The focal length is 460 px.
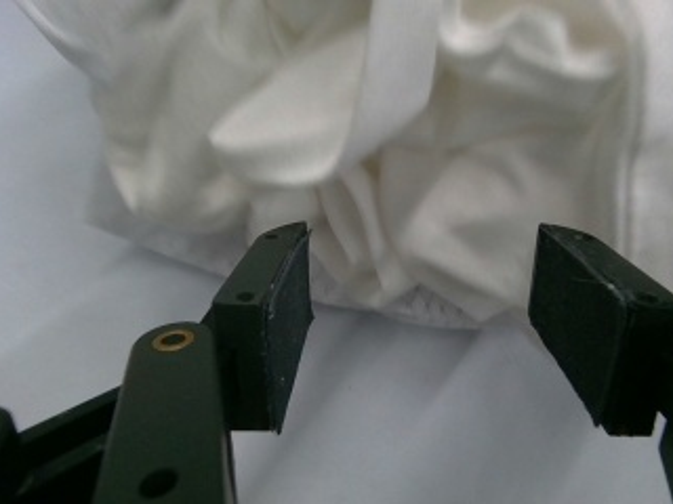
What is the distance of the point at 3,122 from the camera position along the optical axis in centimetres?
17.3

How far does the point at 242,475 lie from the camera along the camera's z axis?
13.1cm

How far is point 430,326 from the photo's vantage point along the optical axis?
16.1cm

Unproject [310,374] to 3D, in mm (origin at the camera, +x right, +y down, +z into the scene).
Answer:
(-8, 39, 147)

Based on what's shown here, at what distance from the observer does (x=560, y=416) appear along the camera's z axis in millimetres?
163

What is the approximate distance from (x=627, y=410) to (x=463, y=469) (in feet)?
0.286

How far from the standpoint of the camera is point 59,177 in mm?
167

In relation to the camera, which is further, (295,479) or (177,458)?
(295,479)

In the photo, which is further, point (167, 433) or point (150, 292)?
point (150, 292)

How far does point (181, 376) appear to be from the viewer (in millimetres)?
64

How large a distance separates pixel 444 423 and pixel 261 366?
0.097m

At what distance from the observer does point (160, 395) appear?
61 millimetres

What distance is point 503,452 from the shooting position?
0.153 metres

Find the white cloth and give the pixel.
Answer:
(425, 137)

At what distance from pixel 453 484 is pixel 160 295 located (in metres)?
0.112

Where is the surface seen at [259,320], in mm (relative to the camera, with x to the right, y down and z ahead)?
(-12, 11, 73)

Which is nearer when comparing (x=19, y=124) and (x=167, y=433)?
(x=167, y=433)
